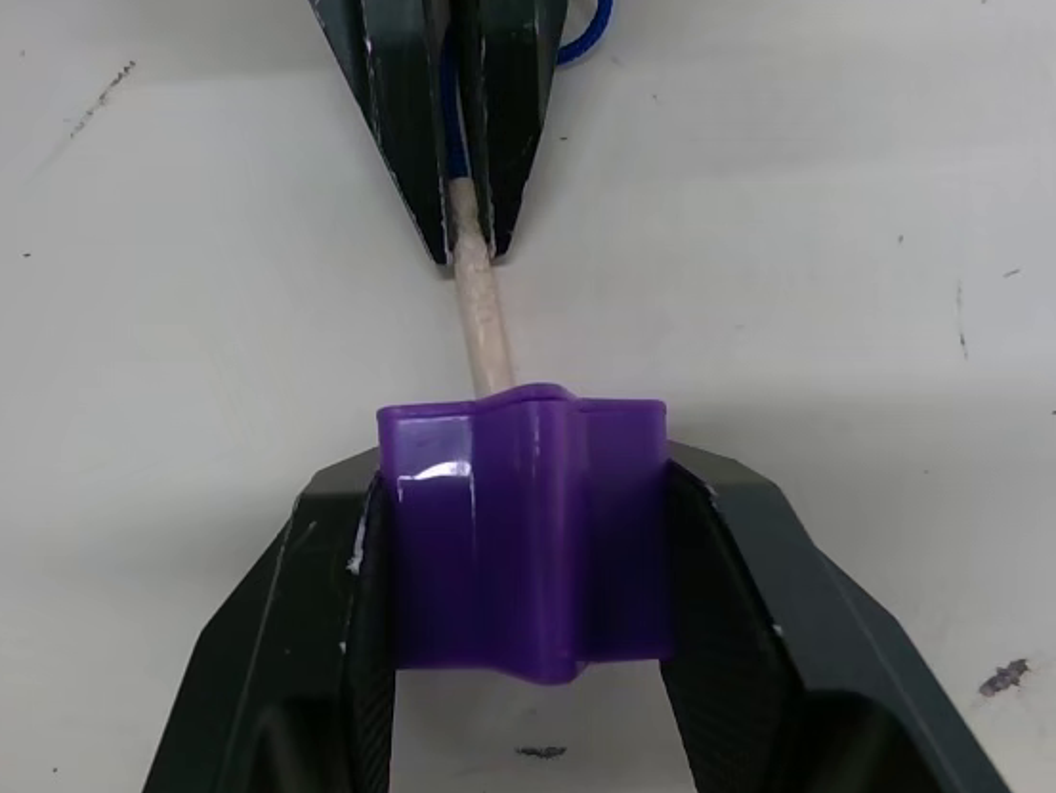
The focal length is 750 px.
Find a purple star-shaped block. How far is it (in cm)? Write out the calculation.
Location: (522, 534)
Opposite edges: (520, 387), (541, 682)
Size in the image = √((541 - 520)² + (682 - 387)²) = 296 px
Actual size ≈ 3.0 cm
Depth = focal length × actual size / size in the image = 750 × 3.0 / 296 = 7.6 cm
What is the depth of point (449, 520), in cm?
8.0
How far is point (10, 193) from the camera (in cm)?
11.2
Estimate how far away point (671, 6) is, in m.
0.115
